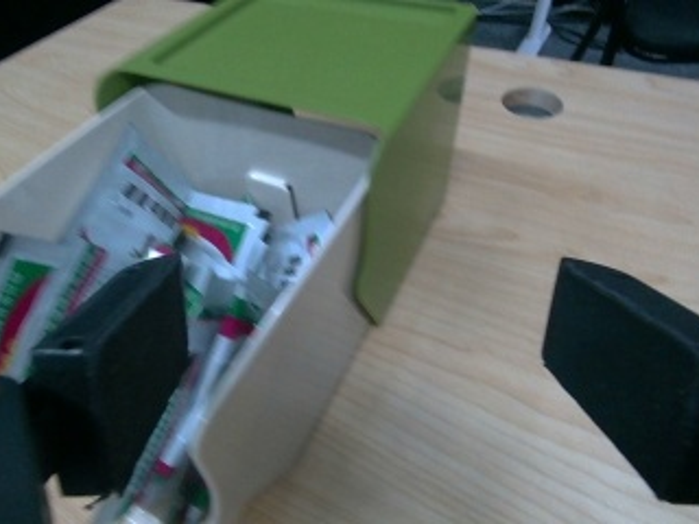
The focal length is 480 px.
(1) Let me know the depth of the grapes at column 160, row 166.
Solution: I don't see any grapes in this image.
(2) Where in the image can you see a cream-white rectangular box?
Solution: column 293, row 361
